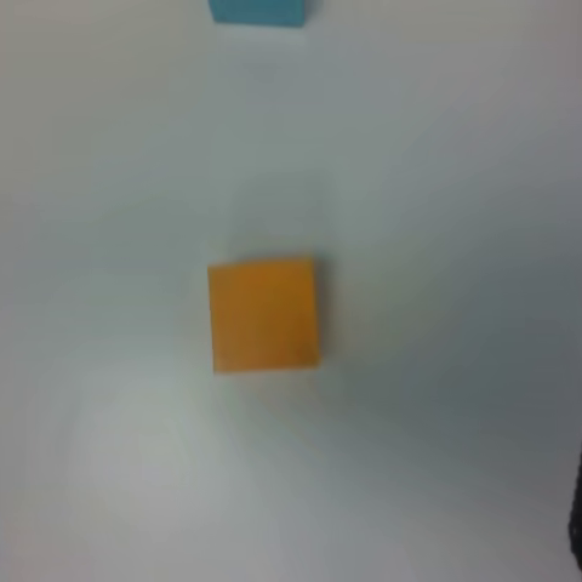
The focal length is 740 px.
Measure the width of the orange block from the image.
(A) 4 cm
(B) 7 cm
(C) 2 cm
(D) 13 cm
A
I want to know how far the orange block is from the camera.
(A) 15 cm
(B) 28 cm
B
